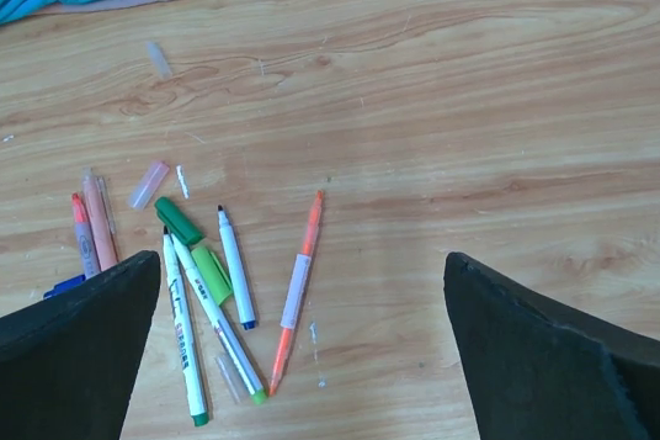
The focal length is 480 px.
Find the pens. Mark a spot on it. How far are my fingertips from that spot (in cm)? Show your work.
Where the fingertips would meet: at (283, 262), depth: about 14.9 cm
Pens: at (237, 270), depth: about 32.5 cm
Forward = object depth - fingertip depth = 32.5 - 14.9 = 17.6 cm
Right of the fingertips: about -3.9 cm
Down from the fingertips: about 2.9 cm
Straight-line distance = sqrt(forward^2 + right^2 + down^2) = sqrt(17.6^2 + (-3.9)^2 + 2.9^2) = 18.3 cm
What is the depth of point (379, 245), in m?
0.321
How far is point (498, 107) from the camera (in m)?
0.326
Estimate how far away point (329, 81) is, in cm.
34.8
